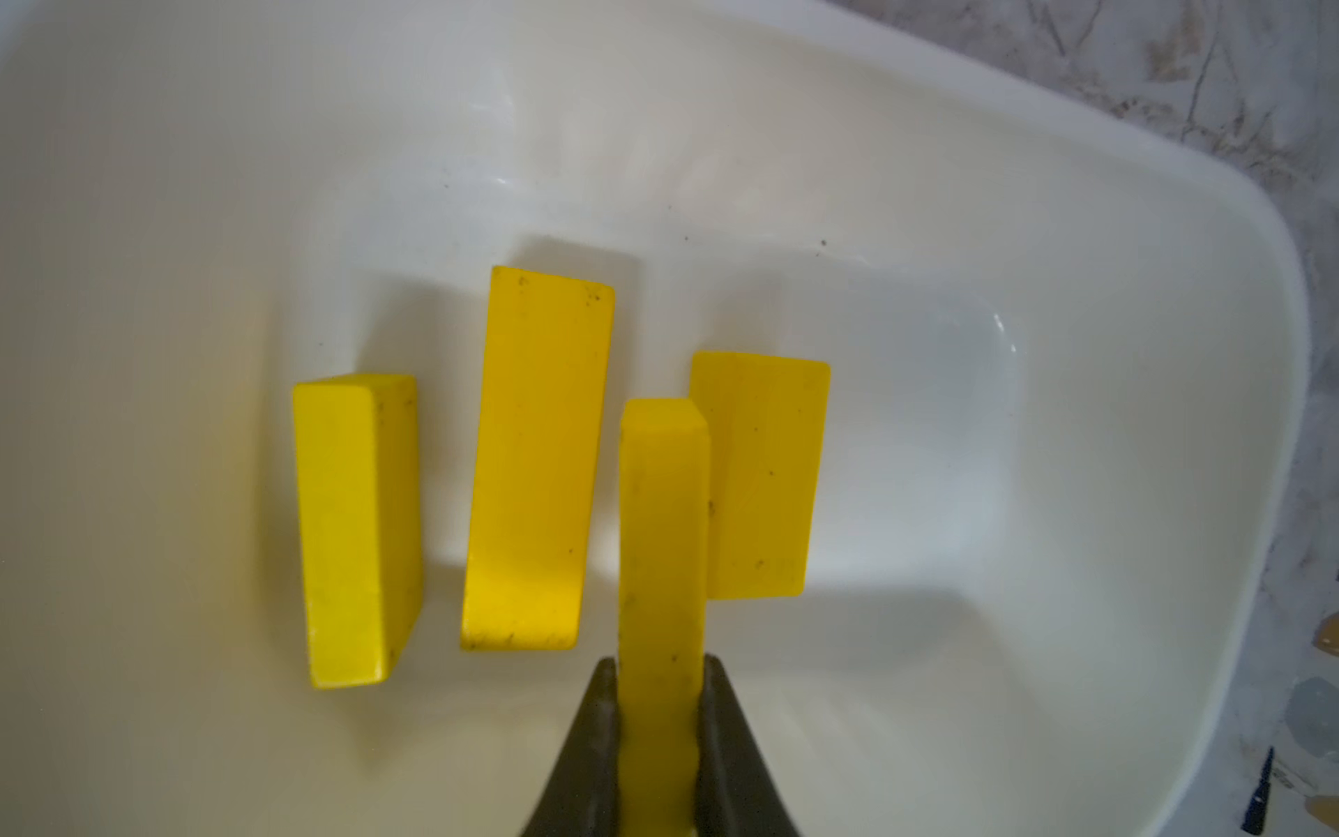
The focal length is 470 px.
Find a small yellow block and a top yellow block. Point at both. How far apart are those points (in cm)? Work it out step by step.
Small yellow block: at (760, 396), depth ≈ 11.2 cm
Top yellow block: at (551, 315), depth ≈ 11.0 cm
Difference across the image ≈ 5.2 cm
Depth difference = 11.2 - 11.0 = 0.2 cm
Straight-line distance = √(difference across the image² + depth difference²) = √(5.2² + 0.2²) = 5.2 cm
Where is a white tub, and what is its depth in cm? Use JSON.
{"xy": [983, 486], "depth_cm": 16.8}
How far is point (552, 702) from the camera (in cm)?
13.9
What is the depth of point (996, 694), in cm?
15.4
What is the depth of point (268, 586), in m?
0.106
